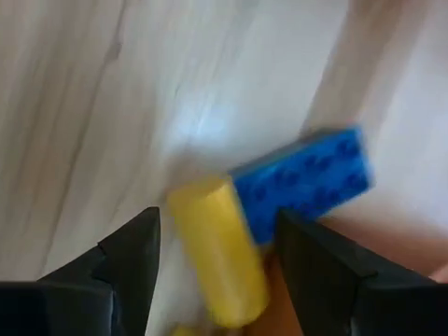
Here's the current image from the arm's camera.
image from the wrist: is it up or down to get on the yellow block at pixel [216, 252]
Down
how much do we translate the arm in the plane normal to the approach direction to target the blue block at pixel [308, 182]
44 millimetres to the right, 3 millimetres up
